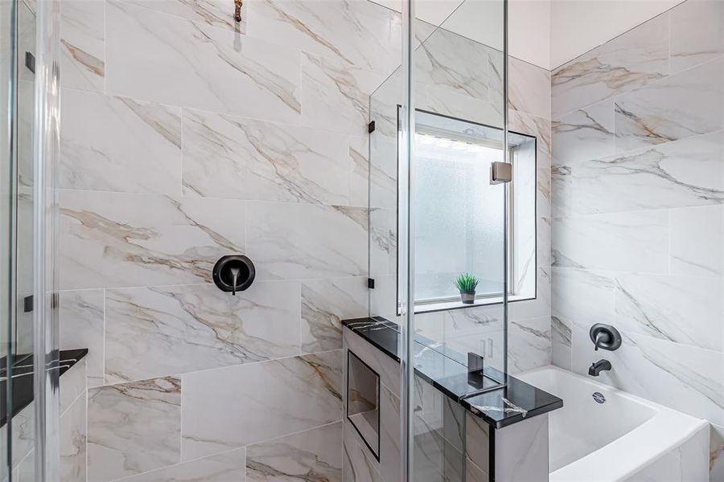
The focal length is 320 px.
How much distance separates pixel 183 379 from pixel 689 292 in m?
1.92

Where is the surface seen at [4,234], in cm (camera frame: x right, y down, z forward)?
(-32, -1, 28)

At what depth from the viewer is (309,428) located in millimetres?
1242

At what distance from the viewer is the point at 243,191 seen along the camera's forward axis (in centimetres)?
115

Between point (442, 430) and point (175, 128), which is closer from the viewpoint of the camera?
point (442, 430)

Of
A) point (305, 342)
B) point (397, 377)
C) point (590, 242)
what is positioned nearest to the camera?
point (397, 377)

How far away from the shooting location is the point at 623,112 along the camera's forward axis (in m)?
1.47

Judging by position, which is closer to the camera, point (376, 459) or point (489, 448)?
point (489, 448)

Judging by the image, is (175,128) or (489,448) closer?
(489,448)

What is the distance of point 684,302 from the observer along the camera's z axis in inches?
49.7

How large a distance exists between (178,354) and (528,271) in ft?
5.42

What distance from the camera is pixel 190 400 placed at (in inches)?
42.3

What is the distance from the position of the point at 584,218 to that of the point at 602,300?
413mm

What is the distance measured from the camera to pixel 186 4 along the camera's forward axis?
3.54 ft

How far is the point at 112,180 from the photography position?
0.99 meters

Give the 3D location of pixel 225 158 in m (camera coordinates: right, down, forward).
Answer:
(-0.48, -0.29, 1.12)

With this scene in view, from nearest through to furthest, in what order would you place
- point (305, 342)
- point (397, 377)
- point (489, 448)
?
1. point (489, 448)
2. point (397, 377)
3. point (305, 342)

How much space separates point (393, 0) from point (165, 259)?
1.43 metres

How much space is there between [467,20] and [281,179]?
78 cm

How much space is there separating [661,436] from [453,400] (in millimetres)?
1032

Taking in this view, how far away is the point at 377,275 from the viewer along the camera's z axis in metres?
1.33

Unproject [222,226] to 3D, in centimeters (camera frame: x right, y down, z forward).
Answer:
(-49, -5, 112)

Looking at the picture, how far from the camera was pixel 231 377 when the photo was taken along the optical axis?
1.13 meters
